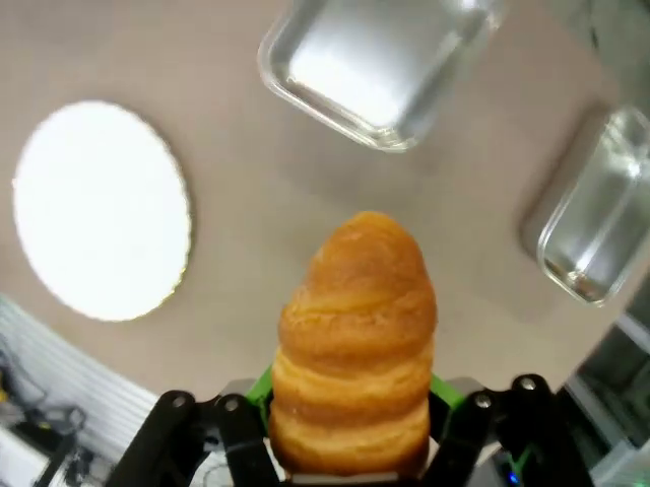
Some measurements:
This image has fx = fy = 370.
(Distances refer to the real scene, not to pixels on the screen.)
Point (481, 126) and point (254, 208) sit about 8.4in from each other.
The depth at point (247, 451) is 3.1in.
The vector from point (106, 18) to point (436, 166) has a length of 13.3in.
